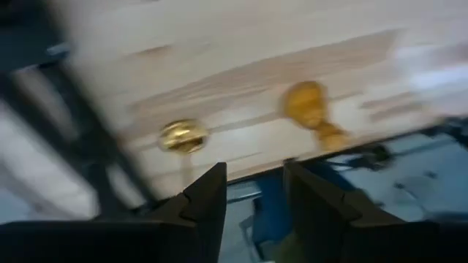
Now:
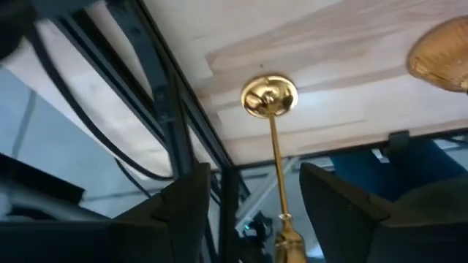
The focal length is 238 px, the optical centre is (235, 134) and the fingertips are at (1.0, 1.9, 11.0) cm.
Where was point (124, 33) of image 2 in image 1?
[53, 91]
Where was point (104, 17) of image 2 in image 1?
[26, 79]
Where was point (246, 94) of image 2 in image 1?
[165, 136]
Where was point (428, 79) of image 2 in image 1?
[295, 121]
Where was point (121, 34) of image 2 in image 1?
[45, 92]
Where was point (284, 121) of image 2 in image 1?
[198, 156]
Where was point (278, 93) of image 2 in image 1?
[193, 134]
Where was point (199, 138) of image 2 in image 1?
[123, 177]
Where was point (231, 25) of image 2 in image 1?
[148, 84]
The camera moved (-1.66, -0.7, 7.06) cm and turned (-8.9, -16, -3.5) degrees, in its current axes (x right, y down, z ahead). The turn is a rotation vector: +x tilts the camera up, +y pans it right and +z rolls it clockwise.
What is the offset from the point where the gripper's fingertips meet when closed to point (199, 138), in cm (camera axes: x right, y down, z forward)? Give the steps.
Match in image 1: (123, 177)
Lens distortion: small
Without the rotation = (123, 177) rotated by (8.9, 16, 3.5) degrees = (196, 133)
Shift in y = 133 - 138 = -5 px, too small to triangulate
Depth by eye ≈ 34.0 cm
Right of the camera = (x - centre x) · depth / focal length = (199 - 235) · 34.0 / 238 = -5.1 cm
Down from the camera = (y - centre y) · depth / focal length = (138 - 134) · 34.0 / 238 = 0.6 cm
From the fingertips = (right, down, depth) - fingertips = (-5.1, 0.6, 34.0) - (1.0, 1.9, 11.0) = (-6.1, -1.3, 23.0) cm
Between the fingers? no
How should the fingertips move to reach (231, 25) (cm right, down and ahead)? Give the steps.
Match in image 1: (148, 84)
Lens distortion: small
Without the rotation = (148, 84) rotated by (8.9, 16, 3.5) degrees = (220, 45)
Shift in y = 45 - 25 = 20 px
Pixels from centre = 45 - 134 = -89 px
Depth = (focal length · move down - pixels from centre · move ahead) / shift = (238 · (-0.7) - (-89) · 7.06) / 20 = (-166.6 - (-628.34)) / 20 = 461.74 / 20 = 23.1 cm
Right of the camera = (x - centre x) · depth / focal length = (231 - 235) · 23.1 / 238 = -0.4 cm
Down from the camera = (y - centre y) · depth / focal length = (25 - 134) · 23.1 / 238 = -10.6 cm
From the fingertips = (right, down, depth) - fingertips = (-0.4, -10.6, 23.1) - (1.0, 1.9, 11.0) = (-1.4, -12.5, 12.1) cm
Between the fingers? no
